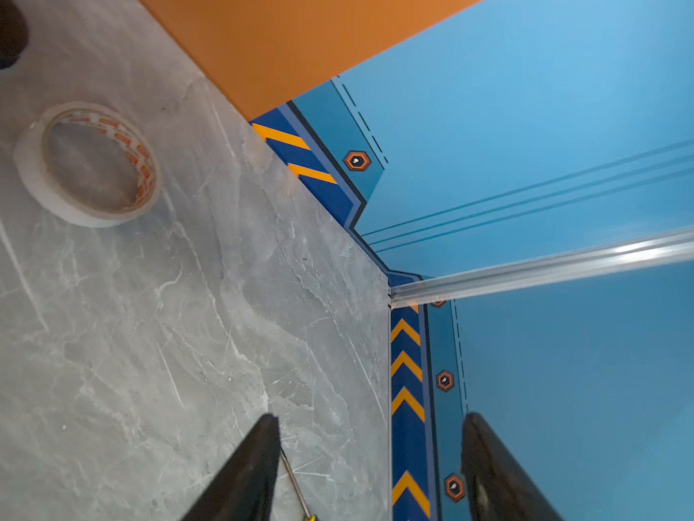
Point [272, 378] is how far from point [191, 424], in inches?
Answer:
~4.6 inches
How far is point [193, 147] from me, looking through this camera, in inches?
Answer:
15.4 inches.
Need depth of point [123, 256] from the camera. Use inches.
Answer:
The depth is 12.0 inches.
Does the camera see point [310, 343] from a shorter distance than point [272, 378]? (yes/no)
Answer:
No
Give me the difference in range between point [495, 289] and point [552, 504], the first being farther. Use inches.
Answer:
Point [495, 289] sits 8.1 inches further back.
